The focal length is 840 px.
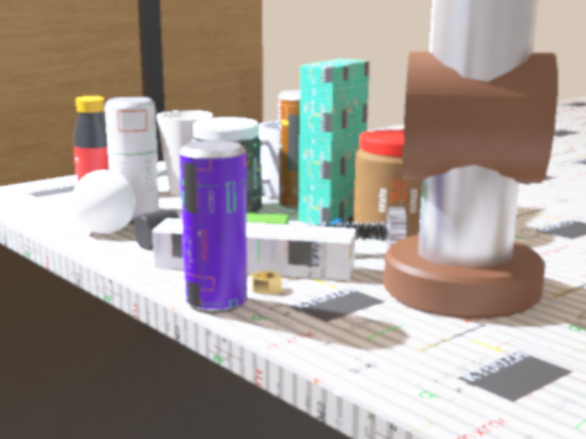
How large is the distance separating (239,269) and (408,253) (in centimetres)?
15.2

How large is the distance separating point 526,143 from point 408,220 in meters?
0.235

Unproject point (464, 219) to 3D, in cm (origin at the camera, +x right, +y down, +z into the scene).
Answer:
(13.8, 0.0, 68.5)

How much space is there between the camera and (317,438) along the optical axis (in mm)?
2306

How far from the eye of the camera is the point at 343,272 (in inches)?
30.01

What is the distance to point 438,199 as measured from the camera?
0.694m

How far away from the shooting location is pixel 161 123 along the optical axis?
3.427 ft

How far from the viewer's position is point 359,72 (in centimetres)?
94.6

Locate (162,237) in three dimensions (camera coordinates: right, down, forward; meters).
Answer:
(-0.122, 0.016, 0.785)

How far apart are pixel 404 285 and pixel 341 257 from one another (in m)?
0.080

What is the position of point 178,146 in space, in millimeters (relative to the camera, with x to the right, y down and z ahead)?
(-141, -89, 1041)

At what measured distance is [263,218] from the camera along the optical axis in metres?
0.901

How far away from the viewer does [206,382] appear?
262.9 centimetres

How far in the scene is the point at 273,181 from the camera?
3.486ft

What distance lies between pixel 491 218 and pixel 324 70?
292 millimetres

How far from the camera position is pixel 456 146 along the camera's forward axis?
661 mm
